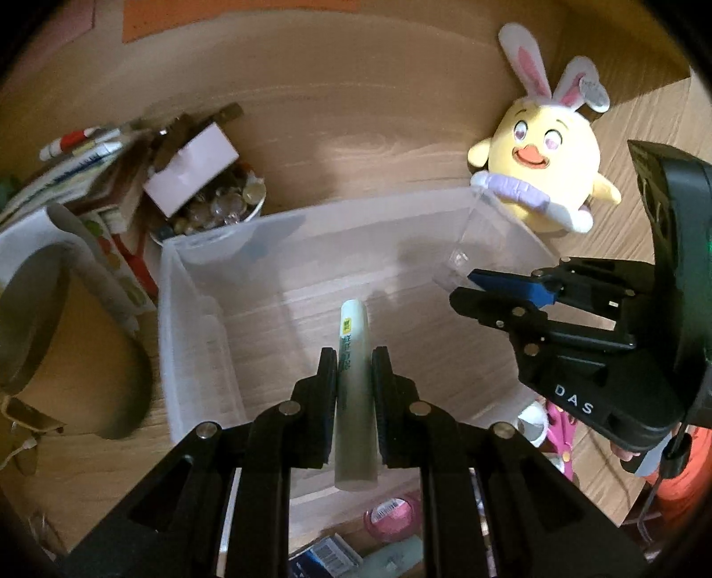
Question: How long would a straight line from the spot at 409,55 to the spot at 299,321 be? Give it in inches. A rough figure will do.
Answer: about 11 in

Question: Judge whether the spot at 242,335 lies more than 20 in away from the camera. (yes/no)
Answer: no

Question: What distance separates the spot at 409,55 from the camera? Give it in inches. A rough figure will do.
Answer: about 8 in

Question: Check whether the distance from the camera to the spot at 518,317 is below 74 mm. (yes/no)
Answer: no

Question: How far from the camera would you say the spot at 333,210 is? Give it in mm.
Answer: about 172 mm

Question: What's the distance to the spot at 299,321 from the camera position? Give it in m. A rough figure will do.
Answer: about 0.20 m

